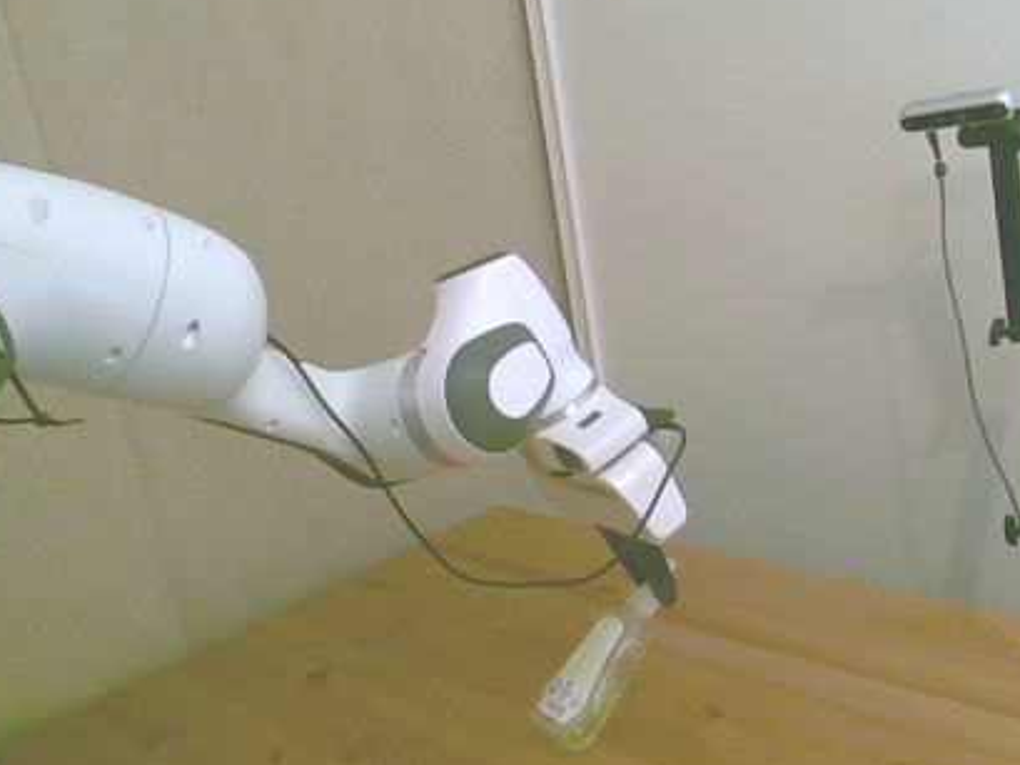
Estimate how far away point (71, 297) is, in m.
0.471
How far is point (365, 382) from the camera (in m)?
0.751
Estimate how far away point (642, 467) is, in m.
0.768
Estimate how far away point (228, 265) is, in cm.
54.2
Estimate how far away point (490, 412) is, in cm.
69.4
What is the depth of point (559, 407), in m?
0.786
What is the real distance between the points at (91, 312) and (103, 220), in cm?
4.7
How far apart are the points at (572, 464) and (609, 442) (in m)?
0.039
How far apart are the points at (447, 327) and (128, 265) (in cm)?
26.4
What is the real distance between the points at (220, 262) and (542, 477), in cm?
42.6
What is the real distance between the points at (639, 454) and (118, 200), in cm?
40.6
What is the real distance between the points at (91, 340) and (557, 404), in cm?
36.4
